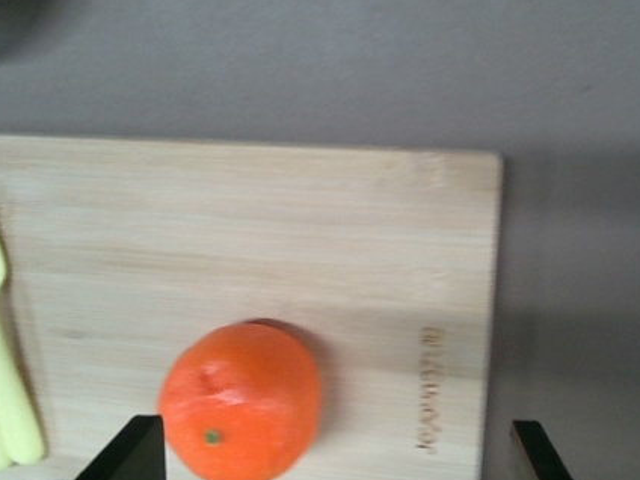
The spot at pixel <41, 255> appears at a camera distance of 32.9 centimetres.
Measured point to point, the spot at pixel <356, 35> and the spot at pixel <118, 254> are 16.6 centimetres apart.
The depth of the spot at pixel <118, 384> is 33.8 centimetres.
